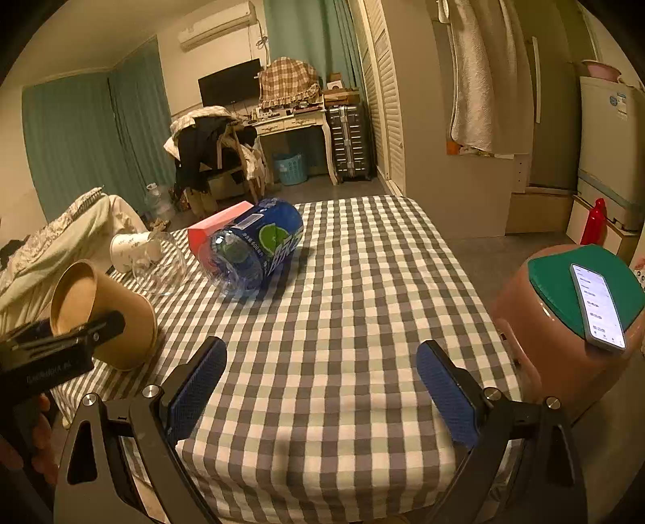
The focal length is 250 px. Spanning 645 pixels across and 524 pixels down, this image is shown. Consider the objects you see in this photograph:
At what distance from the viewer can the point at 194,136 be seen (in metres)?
1.200

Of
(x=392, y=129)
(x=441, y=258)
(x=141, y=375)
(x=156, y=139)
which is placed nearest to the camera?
(x=141, y=375)

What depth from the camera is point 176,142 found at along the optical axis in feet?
4.223

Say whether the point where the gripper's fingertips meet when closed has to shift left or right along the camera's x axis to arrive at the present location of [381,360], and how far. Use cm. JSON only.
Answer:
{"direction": "right", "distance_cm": 3.8}

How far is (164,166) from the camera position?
2523 millimetres

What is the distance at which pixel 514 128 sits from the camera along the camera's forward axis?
72.8cm

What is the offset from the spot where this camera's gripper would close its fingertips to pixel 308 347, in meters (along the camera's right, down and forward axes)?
(-0.011, 0.019, 0.045)

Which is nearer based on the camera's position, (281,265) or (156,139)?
(281,265)

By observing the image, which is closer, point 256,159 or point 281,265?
point 281,265

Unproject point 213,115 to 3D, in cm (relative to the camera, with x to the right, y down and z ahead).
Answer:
(-71.3, -101.1, 128.0)

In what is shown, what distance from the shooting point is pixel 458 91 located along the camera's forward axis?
2.304 ft

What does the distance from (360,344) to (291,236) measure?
5.38 inches

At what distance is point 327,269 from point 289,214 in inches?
2.86

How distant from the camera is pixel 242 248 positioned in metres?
0.209

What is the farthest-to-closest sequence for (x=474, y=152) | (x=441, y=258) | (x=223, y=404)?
(x=474, y=152) → (x=441, y=258) → (x=223, y=404)

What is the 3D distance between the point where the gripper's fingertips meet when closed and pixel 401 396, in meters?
0.060

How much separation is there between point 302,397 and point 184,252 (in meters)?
0.311

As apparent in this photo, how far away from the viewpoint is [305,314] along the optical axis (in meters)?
0.201

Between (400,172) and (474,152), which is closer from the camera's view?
(474,152)

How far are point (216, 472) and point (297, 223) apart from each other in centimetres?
24.1

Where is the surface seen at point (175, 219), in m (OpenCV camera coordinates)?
(-1.507, -0.522, 2.203)

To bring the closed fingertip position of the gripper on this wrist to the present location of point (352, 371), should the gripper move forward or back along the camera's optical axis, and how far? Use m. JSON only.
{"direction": "forward", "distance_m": 0.023}

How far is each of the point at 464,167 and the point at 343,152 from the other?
1.250m

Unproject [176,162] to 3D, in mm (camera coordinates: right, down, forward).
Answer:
(-1025, -762, 1409)

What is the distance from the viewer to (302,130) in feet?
6.962

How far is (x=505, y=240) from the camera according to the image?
106.6 centimetres

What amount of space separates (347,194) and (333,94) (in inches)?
34.68
